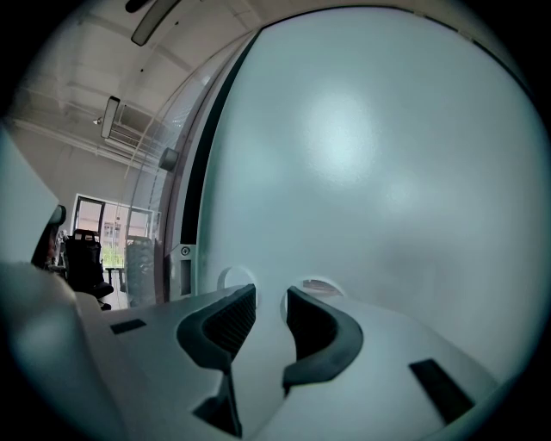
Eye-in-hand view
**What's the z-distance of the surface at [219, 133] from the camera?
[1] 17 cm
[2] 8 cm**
[1] 17 cm

